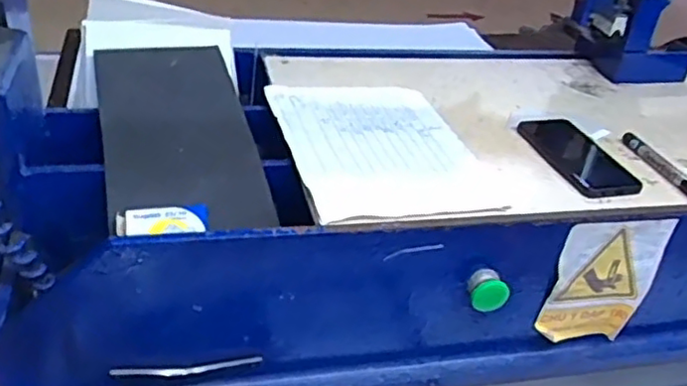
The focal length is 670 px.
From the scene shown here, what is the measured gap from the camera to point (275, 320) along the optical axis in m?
0.67

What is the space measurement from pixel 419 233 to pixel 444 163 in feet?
0.47

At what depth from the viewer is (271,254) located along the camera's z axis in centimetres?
62.0

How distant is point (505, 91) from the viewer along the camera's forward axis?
928mm

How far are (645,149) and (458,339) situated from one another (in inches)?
12.93

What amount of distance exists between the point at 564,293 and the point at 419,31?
70.61 inches

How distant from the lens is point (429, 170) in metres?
0.74

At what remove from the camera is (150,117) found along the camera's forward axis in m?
0.77

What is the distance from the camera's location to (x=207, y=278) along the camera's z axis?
626mm

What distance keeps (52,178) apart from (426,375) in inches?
17.81

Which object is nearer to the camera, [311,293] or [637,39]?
[311,293]

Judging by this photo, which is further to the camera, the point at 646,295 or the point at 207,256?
the point at 646,295

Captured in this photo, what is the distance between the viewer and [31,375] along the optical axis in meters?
0.65

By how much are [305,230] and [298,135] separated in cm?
18.2

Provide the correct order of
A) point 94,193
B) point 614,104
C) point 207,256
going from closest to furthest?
point 207,256 < point 94,193 < point 614,104

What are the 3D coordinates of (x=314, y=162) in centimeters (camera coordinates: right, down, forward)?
(-3.2, -3.4, 72.7)

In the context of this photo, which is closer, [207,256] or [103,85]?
[207,256]

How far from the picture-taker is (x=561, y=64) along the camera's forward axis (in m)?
1.04

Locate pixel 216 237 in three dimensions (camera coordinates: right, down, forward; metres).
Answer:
(-0.113, 0.040, 0.594)

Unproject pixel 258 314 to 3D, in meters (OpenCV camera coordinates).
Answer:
(-0.084, 0.120, 0.660)

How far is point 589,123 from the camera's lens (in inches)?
33.92

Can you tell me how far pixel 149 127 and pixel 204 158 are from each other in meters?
0.08

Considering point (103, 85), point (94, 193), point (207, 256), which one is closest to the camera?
point (207, 256)
